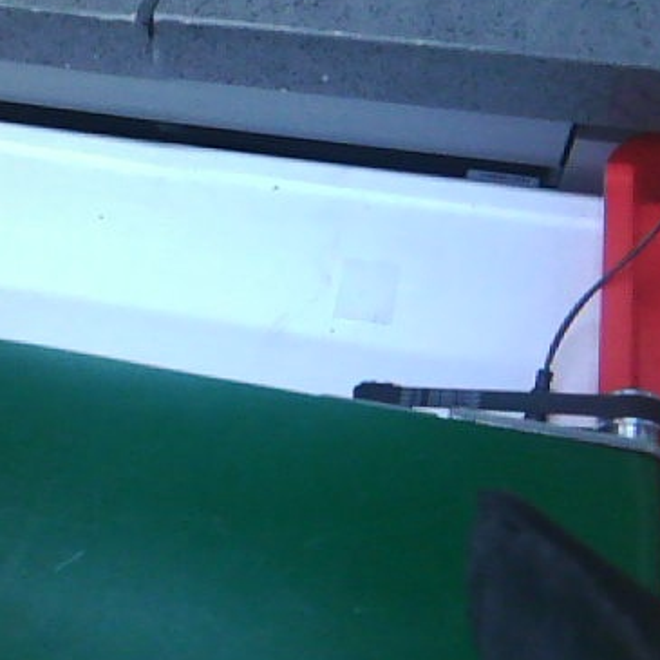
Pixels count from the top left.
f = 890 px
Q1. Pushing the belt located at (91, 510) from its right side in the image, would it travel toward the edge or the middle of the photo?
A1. The edge.

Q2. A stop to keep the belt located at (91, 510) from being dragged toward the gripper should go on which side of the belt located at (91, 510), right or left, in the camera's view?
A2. Right.

